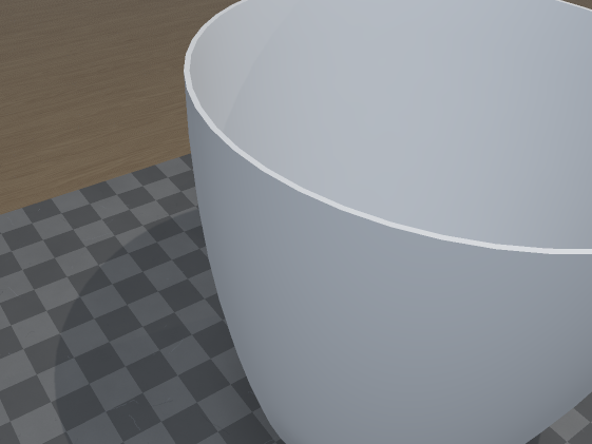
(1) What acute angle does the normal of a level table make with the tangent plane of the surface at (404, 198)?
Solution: 12°
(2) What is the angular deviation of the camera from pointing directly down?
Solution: 51°
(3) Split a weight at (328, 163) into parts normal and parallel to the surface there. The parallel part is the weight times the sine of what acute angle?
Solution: 81°
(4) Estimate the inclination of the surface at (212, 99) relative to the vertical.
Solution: 4°
